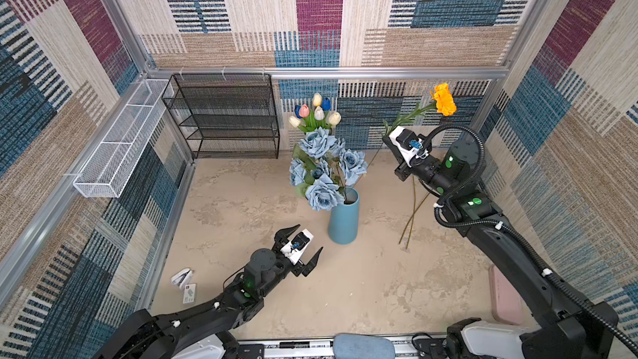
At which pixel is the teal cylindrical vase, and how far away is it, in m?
(344, 218), 0.855 m
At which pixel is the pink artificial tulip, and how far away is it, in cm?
(304, 111), 93.2 cm
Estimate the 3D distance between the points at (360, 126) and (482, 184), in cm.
54.8
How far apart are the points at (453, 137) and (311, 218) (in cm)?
73.8
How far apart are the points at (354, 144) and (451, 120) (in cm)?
40.7
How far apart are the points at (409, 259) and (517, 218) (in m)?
0.393
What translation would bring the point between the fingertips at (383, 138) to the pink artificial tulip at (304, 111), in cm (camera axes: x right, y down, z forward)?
-20.5, -12.0, 23.4
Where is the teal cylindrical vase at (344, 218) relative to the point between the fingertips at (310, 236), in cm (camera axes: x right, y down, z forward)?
10.0, -4.8, 4.3
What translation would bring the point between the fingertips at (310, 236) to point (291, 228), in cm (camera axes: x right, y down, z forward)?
-5.1, -2.8, -3.1
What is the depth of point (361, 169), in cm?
70.2
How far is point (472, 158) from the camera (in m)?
0.521
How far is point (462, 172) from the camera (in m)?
0.536
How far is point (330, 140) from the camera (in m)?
0.707
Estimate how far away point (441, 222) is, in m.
0.555
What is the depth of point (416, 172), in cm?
62.4
